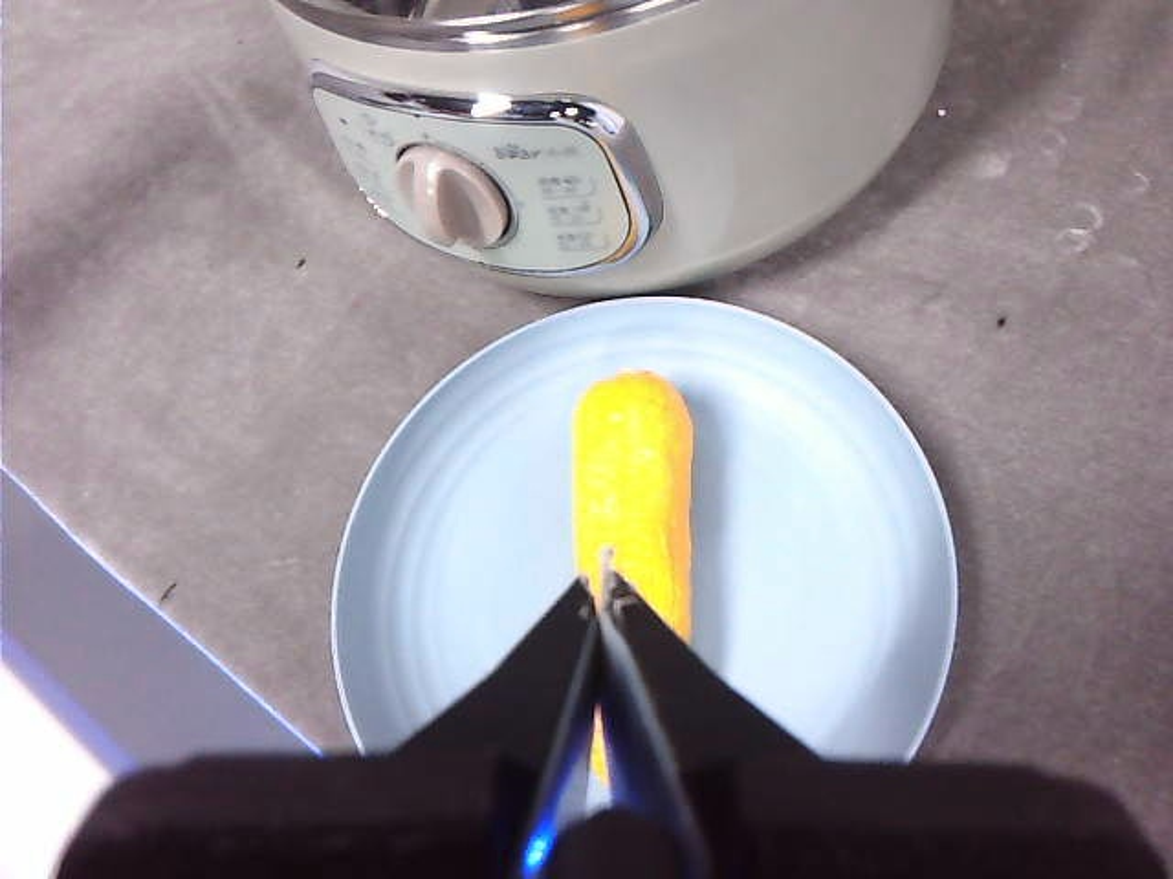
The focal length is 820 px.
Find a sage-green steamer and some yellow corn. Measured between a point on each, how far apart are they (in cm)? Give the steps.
Sage-green steamer: at (768, 129), depth ≈ 25.4 cm
Yellow corn: at (635, 482), depth ≈ 25.6 cm
Difference across the image ≈ 11.6 cm
Depth difference = 25.6 − 25.4 = 0.2 cm
Straight-line distance = √(difference across the image² + depth difference²) = √(11.6² + 0.2²) = 11.6 cm
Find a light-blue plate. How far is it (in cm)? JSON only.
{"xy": [825, 550], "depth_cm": 27.2}
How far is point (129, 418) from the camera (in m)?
0.371
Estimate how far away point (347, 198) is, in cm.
40.1
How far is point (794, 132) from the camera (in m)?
0.260
